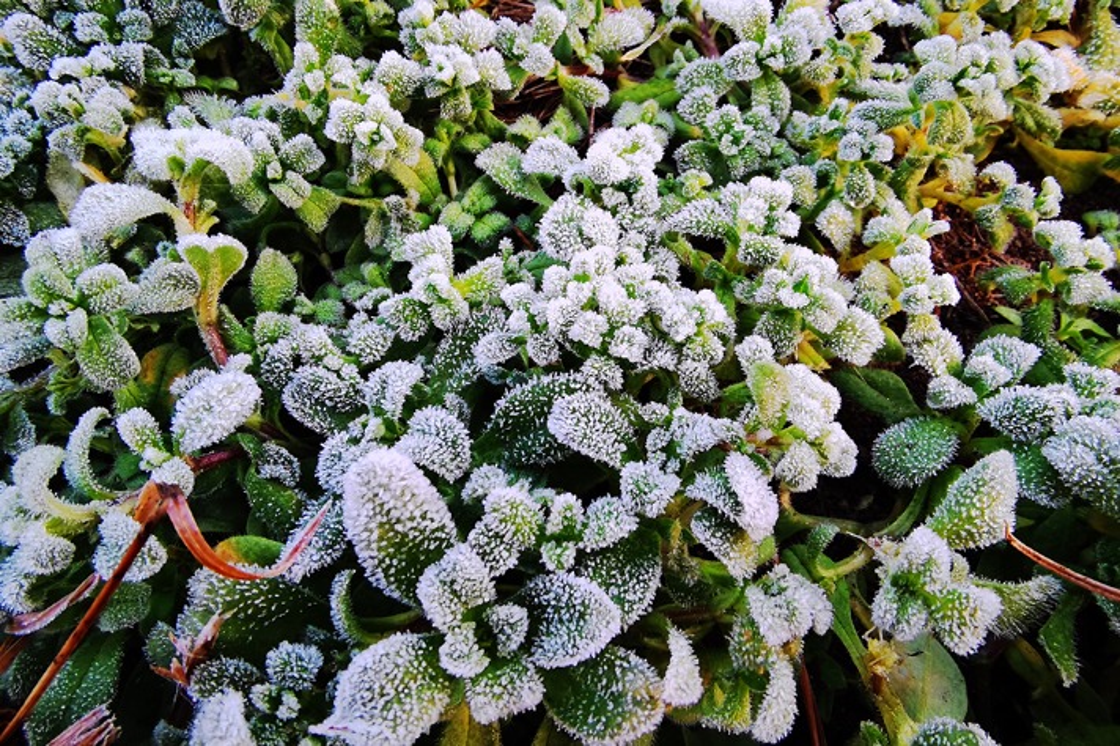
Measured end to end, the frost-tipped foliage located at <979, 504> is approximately 2 centimeters.
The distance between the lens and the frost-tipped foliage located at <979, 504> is 16 centimeters.
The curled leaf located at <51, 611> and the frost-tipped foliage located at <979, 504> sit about 15 centimeters from each other.
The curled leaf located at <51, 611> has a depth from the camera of 16 centimeters.
